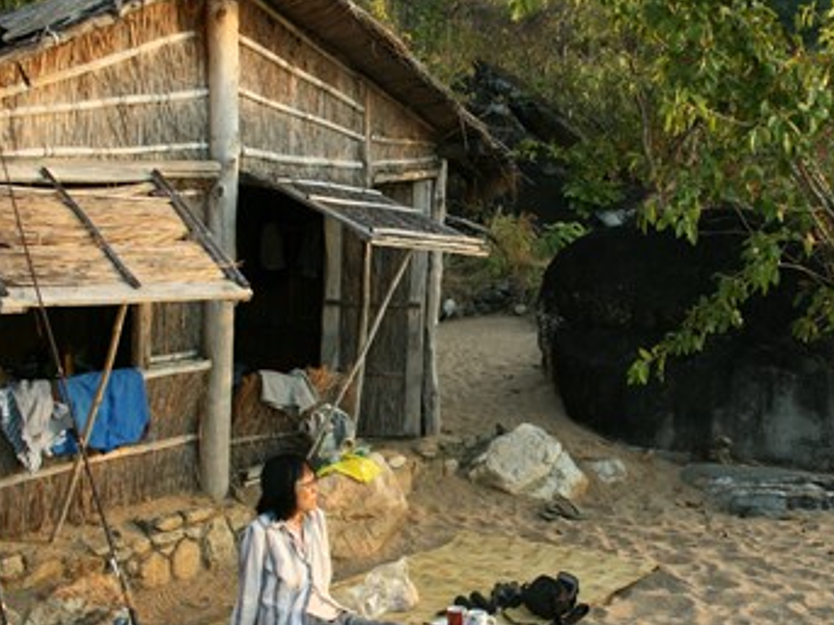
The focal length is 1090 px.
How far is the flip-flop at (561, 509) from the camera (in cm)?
846.5
